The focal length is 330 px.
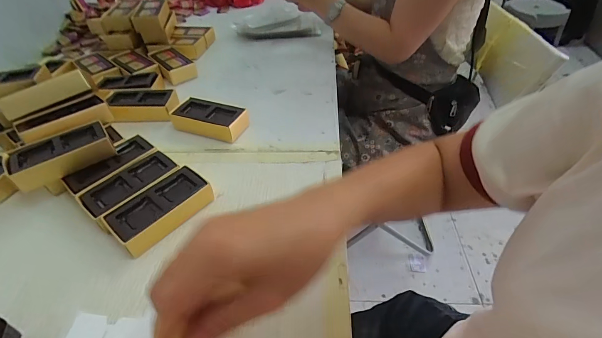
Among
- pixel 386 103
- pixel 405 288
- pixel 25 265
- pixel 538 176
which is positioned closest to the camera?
pixel 538 176

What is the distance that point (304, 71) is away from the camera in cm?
65.8

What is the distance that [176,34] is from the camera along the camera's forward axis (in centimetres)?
76.5

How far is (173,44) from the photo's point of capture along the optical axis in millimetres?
730

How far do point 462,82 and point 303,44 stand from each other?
39.0 centimetres

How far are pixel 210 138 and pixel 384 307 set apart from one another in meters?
0.400

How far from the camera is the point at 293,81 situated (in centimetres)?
62.5

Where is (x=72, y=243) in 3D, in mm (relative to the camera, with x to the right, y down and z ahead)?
(-276, 91, 396)

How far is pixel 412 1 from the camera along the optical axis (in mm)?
601

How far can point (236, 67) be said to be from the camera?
70.5 centimetres

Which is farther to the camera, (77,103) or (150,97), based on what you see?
(150,97)

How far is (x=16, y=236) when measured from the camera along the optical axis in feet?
1.343

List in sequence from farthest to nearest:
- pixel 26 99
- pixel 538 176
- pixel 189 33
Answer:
pixel 189 33, pixel 26 99, pixel 538 176

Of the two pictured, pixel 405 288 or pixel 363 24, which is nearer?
pixel 363 24

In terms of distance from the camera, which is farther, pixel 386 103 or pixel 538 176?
pixel 386 103

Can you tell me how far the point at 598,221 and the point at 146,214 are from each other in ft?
1.319

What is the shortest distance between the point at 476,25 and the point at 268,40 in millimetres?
463

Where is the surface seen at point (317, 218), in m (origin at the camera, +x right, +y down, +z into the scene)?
(0.010, 0.030, 0.198)

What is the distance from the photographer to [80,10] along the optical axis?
906 millimetres

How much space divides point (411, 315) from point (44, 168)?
21.31 inches

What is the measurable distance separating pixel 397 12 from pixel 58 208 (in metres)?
0.643

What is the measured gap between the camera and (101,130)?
46.1 centimetres

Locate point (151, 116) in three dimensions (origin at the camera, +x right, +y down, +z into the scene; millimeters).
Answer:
(-255, -89, 558)
